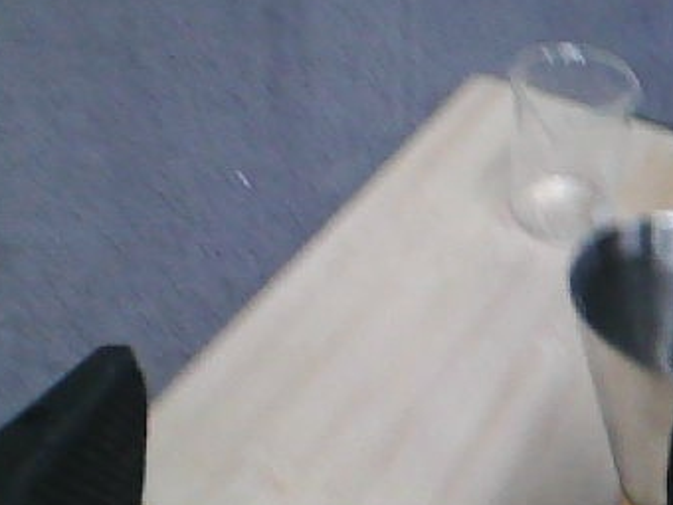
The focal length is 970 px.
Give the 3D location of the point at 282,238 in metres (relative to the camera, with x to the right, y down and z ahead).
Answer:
(-0.024, -0.006, 0.430)

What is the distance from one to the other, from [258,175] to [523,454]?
0.675ft

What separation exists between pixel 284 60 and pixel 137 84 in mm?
82

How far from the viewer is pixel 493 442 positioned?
1.048 ft

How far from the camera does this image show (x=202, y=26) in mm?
587

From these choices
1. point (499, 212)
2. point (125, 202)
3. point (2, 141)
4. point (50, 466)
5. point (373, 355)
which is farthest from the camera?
point (2, 141)

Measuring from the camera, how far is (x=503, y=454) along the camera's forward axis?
12.44 inches

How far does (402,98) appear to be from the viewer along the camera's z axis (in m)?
0.516

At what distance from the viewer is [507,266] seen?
1.251 feet

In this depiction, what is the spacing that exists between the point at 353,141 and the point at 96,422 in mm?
396

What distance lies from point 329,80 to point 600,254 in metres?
0.335

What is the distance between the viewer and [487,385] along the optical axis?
337 millimetres

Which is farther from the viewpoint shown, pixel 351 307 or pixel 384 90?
pixel 384 90

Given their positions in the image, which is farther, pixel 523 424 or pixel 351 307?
pixel 351 307

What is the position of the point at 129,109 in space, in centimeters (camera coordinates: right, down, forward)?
(-10.8, -7.5, 51.7)

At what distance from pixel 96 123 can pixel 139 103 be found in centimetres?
2.6

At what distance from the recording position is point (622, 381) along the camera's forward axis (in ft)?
0.660

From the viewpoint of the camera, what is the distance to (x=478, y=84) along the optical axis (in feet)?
1.603

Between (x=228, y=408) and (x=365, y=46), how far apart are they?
289 mm

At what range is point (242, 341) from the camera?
357mm

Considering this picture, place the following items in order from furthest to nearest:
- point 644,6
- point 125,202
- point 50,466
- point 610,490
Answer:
point 644,6
point 125,202
point 610,490
point 50,466

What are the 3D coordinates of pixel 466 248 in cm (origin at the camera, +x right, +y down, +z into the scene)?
(5.2, -0.1, 39.0)
